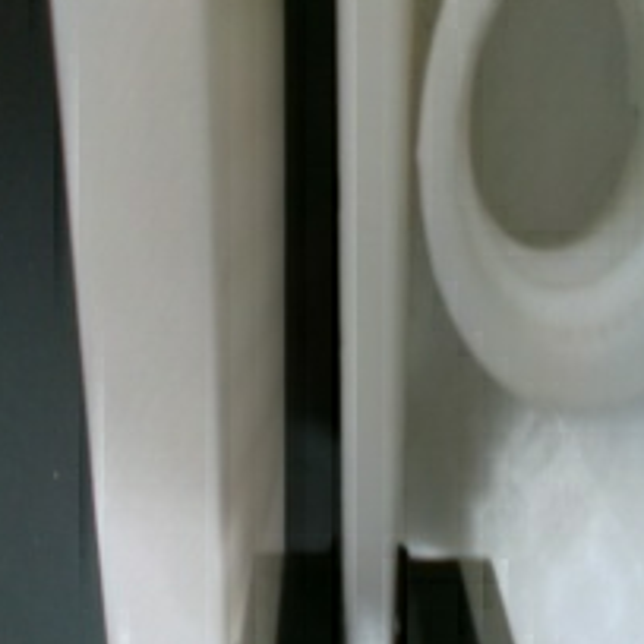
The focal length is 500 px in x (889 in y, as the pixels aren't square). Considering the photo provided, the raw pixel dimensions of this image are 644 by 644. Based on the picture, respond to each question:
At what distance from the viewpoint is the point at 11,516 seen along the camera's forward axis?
148 millimetres

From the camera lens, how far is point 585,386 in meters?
0.085

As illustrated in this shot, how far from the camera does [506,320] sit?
0.086 meters

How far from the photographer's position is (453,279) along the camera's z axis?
8.7 cm

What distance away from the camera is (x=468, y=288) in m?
0.087

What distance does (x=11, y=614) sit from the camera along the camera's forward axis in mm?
155

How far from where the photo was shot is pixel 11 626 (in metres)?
0.155
